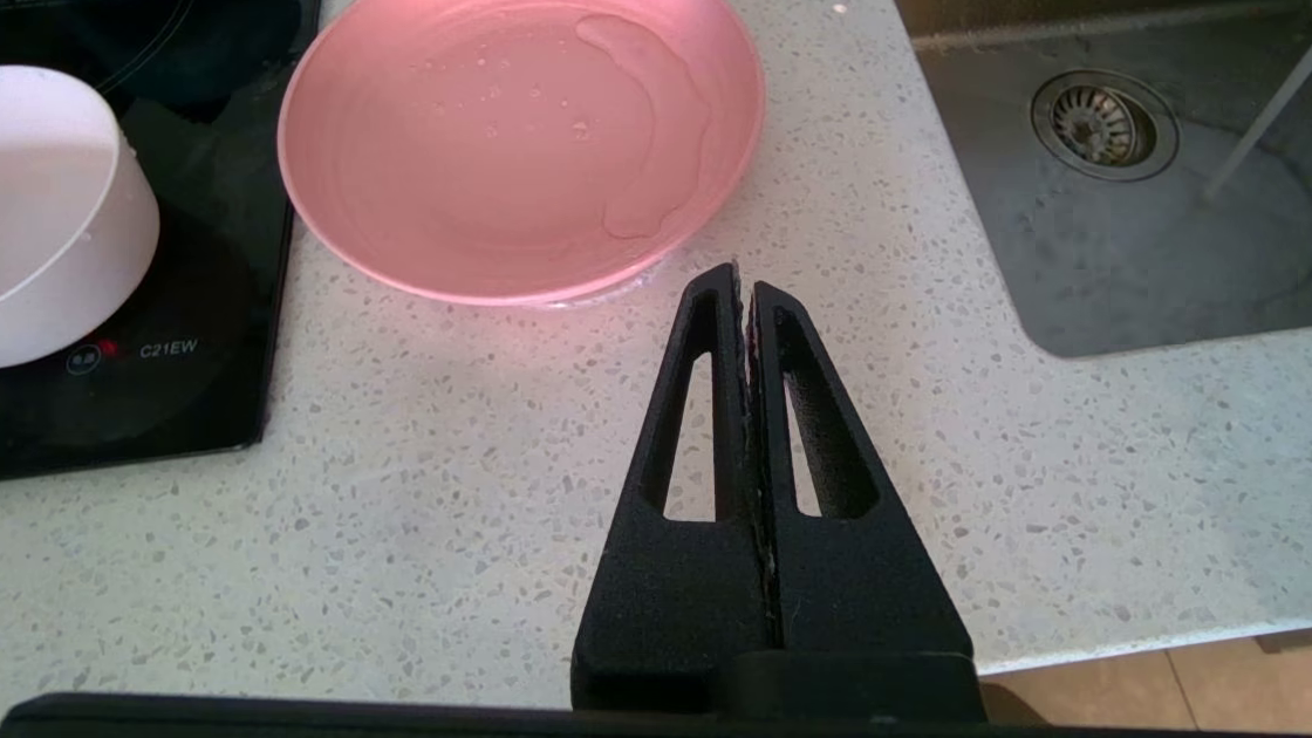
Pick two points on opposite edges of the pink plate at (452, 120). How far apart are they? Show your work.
Real size ≈ 20.2 cm
Endpoints: (280, 120), (762, 120)
Size in the image = 762 − 280 = 482 px
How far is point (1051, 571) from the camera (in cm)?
25.0
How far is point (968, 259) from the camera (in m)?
0.307
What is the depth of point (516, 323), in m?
0.304
